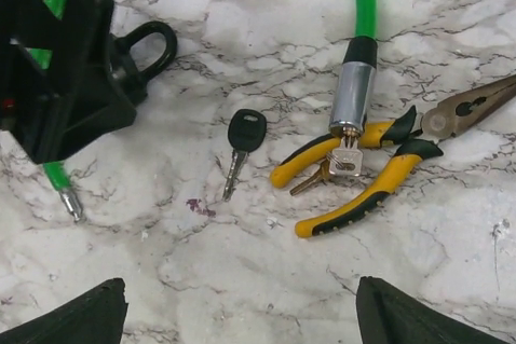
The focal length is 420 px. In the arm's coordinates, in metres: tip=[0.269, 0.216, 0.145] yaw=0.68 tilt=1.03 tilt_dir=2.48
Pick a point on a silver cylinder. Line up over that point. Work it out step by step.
Silver cylinder: pixel (356, 80)
Where the gripper would land: (324, 285)
Gap right in the picture: about 0.030 m
Gap up in the picture: about 0.116 m
Picture right, in the arm's axes = (cos(yaw), sin(yaw)) = (cos(0.68), sin(0.68)) = (0.778, 0.629)
Picture up, in the arm's axes = (-sin(yaw), cos(yaw)) = (-0.629, 0.778)
Move = gap right * picture right + gap up * picture up = 0.030 * (0.778, 0.629) + 0.116 * (-0.629, 0.778) = (-0.050, 0.109) m
New position = tip + move = (0.269, 0.216) + (-0.050, 0.109) = (0.219, 0.325) m
Distance to move = sqrt((-0.050)^2 + 0.109^2) = 0.120 m
Lined up before the move (within 0.02 m)? 0.120 >= 0.02, so no
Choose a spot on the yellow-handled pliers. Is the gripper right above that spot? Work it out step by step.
Yellow-handled pliers: pixel (419, 133)
Where the gripper would land: (324, 285)
Gap right in the picture: about 0.062 m
Gap up in the picture: about 0.086 m
Picture right, in the arm's axes = (cos(yaw), sin(yaw)) = (cos(0.68), sin(0.68)) = (0.778, 0.629)
Picture up, in the arm's axes = (-sin(yaw), cos(yaw)) = (-0.629, 0.778)
Move = gap right * picture right + gap up * picture up = 0.062 * (0.778, 0.629) + 0.086 * (-0.629, 0.778) = (-0.006, 0.106) m
New position = tip + move = (0.269, 0.216) + (-0.006, 0.106) = (0.263, 0.322) m
Distance to move = sqrt((-0.006)^2 + 0.106^2) = 0.106 m
Lined up (within 0.02 m)? 0.106 >= 0.02, so no
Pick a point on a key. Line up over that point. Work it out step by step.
Key: pixel (248, 123)
Where the gripper would land: (324, 285)
Gap right in the picture: about -0.046 m
Gap up in the picture: about 0.110 m
Picture right, in the arm's axes = (cos(yaw), sin(yaw)) = (cos(0.68), sin(0.68)) = (0.778, 0.629)
Picture up, in the arm's axes = (-sin(yaw), cos(yaw)) = (-0.629, 0.778)
Move = gap right * picture right + gap up * picture up = -0.046 * (0.778, 0.629) + 0.110 * (-0.629, 0.778) = (-0.105, 0.057) m
New position = tip + move = (0.269, 0.216) + (-0.105, 0.057) = (0.164, 0.273) m
Distance to move = sqrt((-0.105)^2 + 0.057^2) = 0.119 m
Lined up before the move (within 0.02 m)? 0.119 >= 0.02, so no
